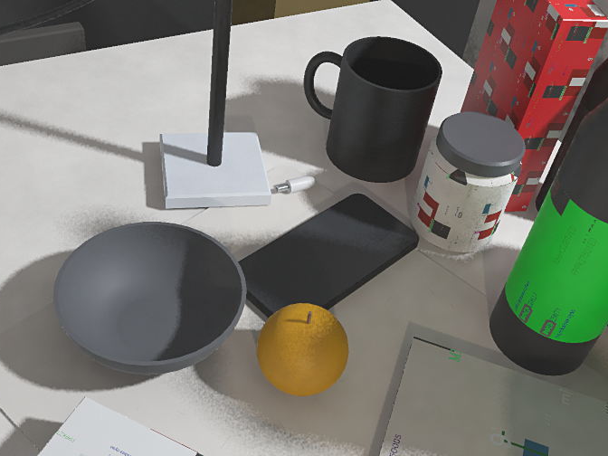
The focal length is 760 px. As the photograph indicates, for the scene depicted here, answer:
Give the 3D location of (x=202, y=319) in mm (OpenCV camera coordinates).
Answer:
(-73, 66, 549)

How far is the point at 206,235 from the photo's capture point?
556mm

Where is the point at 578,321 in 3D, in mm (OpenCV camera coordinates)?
(186, 63, 516)

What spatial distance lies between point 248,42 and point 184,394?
0.461 m

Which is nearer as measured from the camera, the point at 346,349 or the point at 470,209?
the point at 346,349

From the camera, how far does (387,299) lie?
59.3cm

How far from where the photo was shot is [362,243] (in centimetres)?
62.2

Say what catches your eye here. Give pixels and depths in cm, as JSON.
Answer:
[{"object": "jar", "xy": [467, 181], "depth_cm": 58.6}, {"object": "box", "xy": [535, 75], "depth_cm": 59.2}, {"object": "bowl", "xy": [149, 297], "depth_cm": 55.9}, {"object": "plug", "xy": [297, 185], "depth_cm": 66.2}]

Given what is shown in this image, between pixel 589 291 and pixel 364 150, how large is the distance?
0.248m

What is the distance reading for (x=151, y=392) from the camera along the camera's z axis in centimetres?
50.7

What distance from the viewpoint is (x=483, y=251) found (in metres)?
0.649

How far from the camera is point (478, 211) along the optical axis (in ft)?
1.981

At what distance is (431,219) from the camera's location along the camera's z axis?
2.055 feet

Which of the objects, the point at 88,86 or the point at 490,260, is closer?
the point at 490,260

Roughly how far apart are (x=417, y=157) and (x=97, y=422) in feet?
1.295

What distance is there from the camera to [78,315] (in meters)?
0.522

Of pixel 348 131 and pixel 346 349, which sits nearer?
pixel 346 349

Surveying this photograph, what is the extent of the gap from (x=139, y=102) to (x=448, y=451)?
1.447 feet
